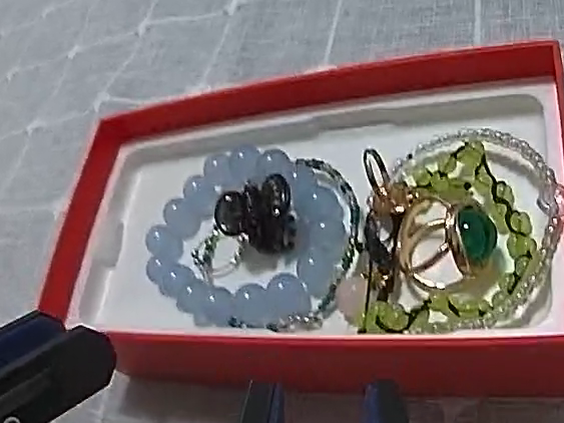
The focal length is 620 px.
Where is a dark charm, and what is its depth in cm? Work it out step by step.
Pixel: (252, 214)
Endpoints: (221, 232), (291, 209)
Size in pixels = sqrt((291 - 221)^2 + (232 - 209)^2) = 74 px
True size ≈ 2.4 cm
Depth = focal length * true size / size in pixels = 620 * 2.4 / 74 = 20.1 cm
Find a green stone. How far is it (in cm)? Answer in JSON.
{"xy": [475, 232], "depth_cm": 16.5}
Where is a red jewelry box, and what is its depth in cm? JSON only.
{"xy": [392, 105], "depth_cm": 20.0}
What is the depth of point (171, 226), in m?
0.220
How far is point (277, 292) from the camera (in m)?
0.186
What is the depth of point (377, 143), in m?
0.203
